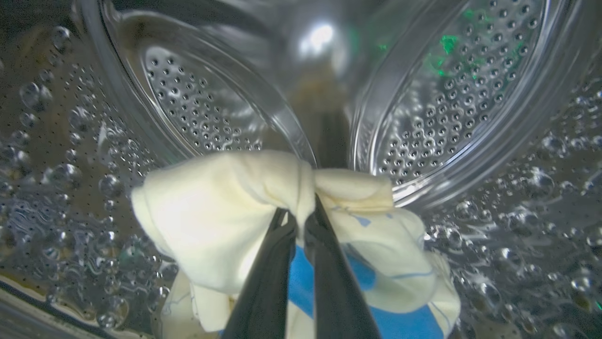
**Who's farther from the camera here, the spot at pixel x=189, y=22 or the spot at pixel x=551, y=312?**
the spot at pixel x=189, y=22

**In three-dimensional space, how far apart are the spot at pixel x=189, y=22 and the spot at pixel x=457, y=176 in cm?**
approximately 36.5 centimeters

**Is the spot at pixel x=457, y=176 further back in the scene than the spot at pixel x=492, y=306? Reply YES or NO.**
YES

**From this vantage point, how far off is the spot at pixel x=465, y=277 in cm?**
approximately 22.7 centimeters

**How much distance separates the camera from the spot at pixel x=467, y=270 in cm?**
approximately 22.9 centimeters

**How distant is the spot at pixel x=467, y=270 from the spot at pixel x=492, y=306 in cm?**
approximately 3.8 centimeters

